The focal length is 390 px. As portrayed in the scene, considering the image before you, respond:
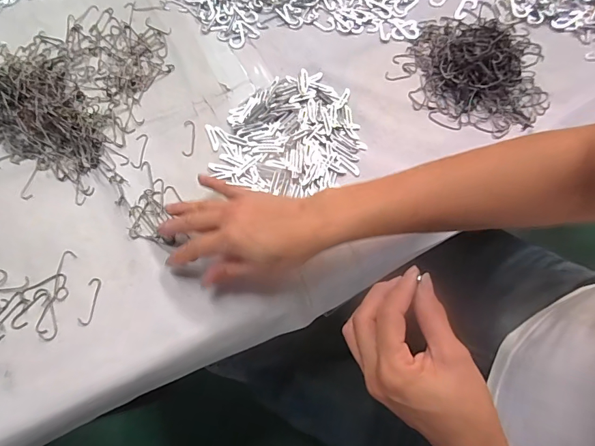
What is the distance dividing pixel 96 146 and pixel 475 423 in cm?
41.7

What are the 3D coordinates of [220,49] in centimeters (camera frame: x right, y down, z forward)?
(-9.6, -21.3, 47.6)

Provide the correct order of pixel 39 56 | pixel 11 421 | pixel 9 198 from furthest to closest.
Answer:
pixel 39 56 → pixel 9 198 → pixel 11 421

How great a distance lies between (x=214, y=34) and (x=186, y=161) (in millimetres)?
180

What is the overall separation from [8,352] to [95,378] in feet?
0.284

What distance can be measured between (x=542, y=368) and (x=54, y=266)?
1.490ft

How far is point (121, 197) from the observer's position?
39.3 cm

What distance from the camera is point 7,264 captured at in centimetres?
36.4

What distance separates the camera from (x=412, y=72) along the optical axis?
47.8cm

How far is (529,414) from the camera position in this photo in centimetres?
34.8

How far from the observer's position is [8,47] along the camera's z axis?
1.508 ft

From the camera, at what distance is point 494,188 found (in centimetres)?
31.2

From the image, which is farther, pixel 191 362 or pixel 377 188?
pixel 191 362

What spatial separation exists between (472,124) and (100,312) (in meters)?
0.438

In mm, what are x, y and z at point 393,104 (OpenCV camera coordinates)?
(107, -135, 462)

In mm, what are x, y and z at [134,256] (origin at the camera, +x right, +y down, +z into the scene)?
(-161, 33, 376)

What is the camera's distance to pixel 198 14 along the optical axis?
1.613 ft

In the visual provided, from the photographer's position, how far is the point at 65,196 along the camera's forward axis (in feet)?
1.294

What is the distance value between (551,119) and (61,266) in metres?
0.543

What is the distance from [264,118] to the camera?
0.436m

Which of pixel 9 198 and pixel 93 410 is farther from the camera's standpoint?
pixel 9 198

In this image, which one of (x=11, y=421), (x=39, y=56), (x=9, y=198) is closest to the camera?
(x=11, y=421)

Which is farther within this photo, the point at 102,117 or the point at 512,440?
the point at 102,117
